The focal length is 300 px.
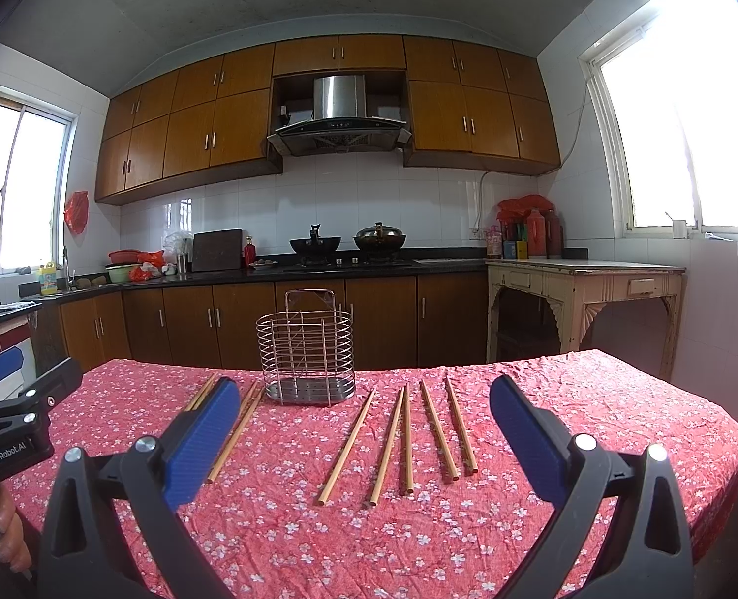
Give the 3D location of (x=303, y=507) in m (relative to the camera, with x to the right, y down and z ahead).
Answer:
(-0.060, 0.192, 0.225)

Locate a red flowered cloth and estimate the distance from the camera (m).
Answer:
[588,419], 0.316 m

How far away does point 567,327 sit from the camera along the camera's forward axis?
0.821 m

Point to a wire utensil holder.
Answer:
(306,348)

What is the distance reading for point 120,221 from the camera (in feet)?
6.430

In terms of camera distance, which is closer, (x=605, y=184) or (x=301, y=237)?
(x=605, y=184)

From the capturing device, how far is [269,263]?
1.926 m

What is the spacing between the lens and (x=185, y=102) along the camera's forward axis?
1.504 meters

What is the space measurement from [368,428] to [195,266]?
81.41 inches

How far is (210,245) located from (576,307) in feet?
7.185

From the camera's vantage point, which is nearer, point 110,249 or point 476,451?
point 476,451

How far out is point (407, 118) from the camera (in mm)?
1677

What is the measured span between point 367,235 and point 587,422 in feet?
5.062

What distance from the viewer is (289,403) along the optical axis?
17.23 inches

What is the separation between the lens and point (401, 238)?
5.695ft

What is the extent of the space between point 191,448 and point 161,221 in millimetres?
2609

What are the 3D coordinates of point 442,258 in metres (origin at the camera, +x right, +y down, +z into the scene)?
(0.515, -0.287, 2.080)

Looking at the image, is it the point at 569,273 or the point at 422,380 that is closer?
the point at 422,380

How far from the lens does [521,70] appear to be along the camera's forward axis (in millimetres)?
1549
